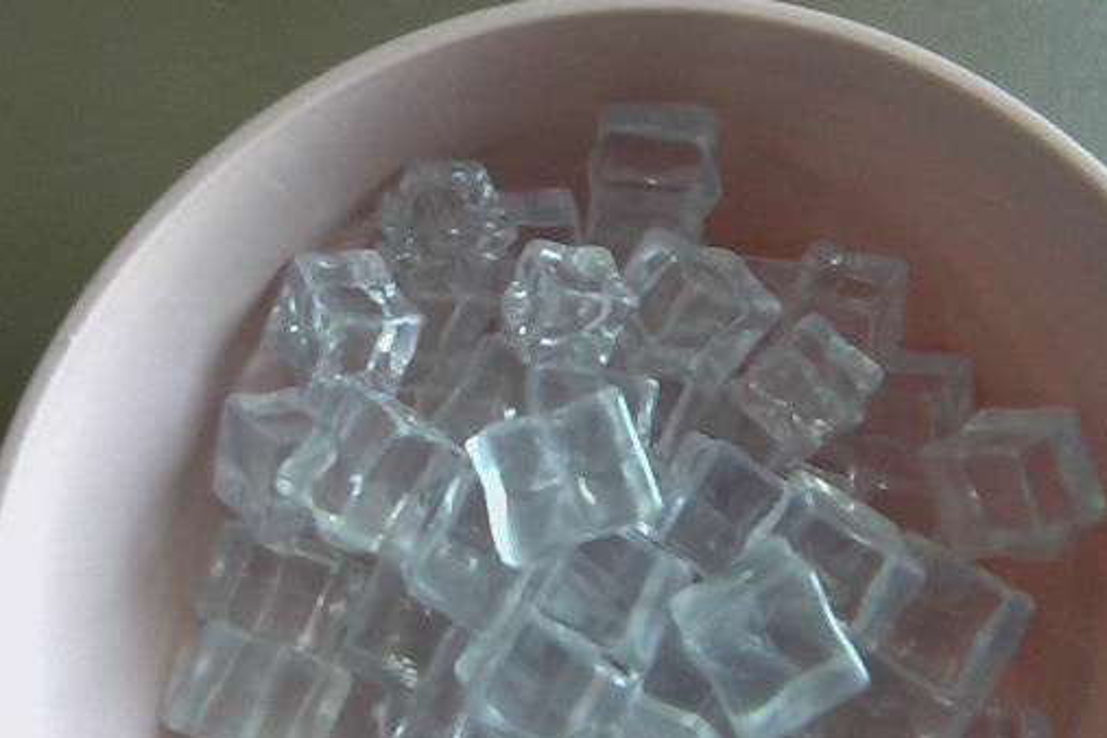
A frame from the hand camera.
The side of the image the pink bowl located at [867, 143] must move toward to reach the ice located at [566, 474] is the left.
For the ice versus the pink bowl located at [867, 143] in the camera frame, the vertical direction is down.
